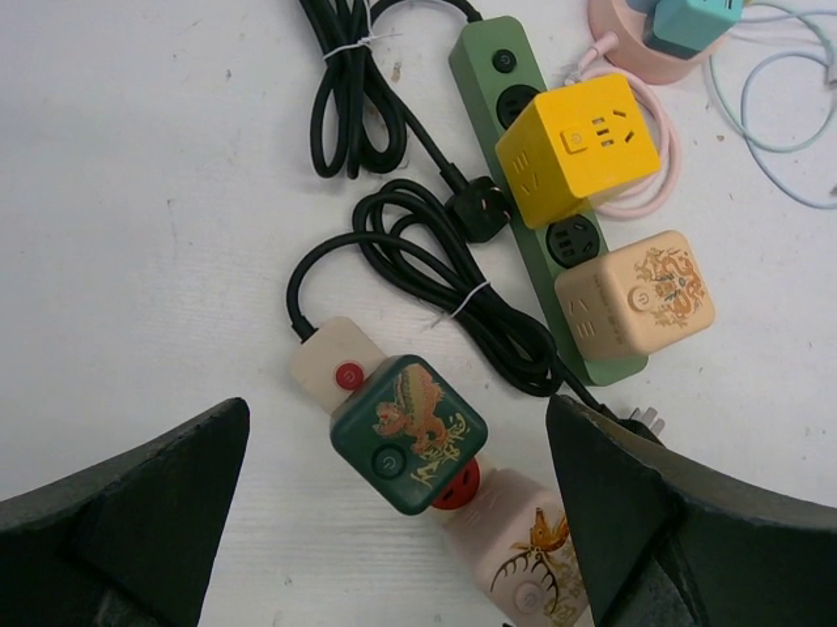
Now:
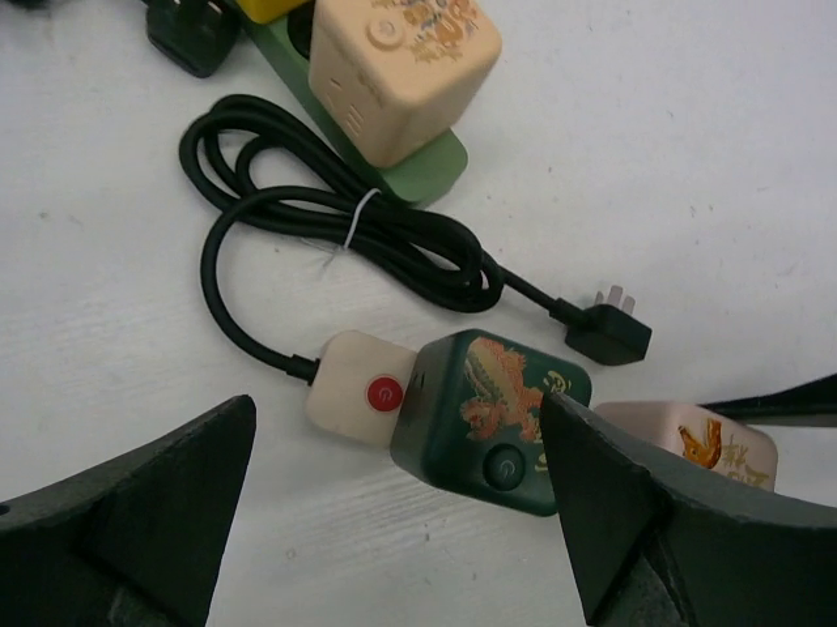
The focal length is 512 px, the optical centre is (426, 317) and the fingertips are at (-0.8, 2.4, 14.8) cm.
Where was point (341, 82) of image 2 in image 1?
[590, 308]
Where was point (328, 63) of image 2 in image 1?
[584, 290]
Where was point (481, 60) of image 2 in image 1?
[698, 329]
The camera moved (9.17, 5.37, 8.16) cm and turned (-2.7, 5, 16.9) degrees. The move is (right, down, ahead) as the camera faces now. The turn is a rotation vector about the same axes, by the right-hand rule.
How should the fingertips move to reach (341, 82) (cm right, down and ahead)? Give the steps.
Match in image 1: (590, 308)
Lens distortion: small
With the camera's turn undone = (590, 308) rotated by (2.7, -5, -16.9) degrees = (530, 245)
Shift in x = 530 - 341 = 189 px
Pixels from centre = 530 - 426 = 104 px
Depth = (focal length * move right - pixels from centre * move ahead) / shift = (512 * 9.17 - 104 * 8.16) / 189 = (4695.04 - 848.64) / 189 = 3846.4 / 189 = 20.4 cm
Right of the camera = (x - centre x) * depth / focal length = (341 - 426) * 20.4 / 512 = -3.4 cm
Down from the camera = (y - centre y) * depth / focal length = (82 - 317) * 20.4 / 512 = -9.4 cm
From the fingertips = (right, down, depth) - fingertips = (-3.4, -9.4, 20.4) - (-0.8, 2.4, 14.8) = (-2.6, -11.8, 5.6) cm
Between the fingers? no
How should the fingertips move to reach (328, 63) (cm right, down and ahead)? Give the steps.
Match in image 1: (584, 290)
Lens distortion: small
With the camera's turn undone = (584, 290) rotated by (2.7, -5, -16.9) degrees = (520, 229)
Shift in x = 520 - 328 = 192 px
Pixels from centre = 520 - 426 = 94 px
Depth = (focal length * move right - pixels from centre * move ahead) / shift = (512 * 9.17 - 94 * 8.16) / 192 = (4695.04 - 767.04) / 192 = 3928 / 192 = 20.5 cm
Right of the camera ~ -4.0 cm
Down from the camera ~ -10.3 cm
From the fingertips = (right, down, depth) - fingertips = (-4.0, -10.3, 20.5) - (-0.8, 2.4, 14.8) = (-3.2, -12.7, 5.7) cm
Between the fingers? no
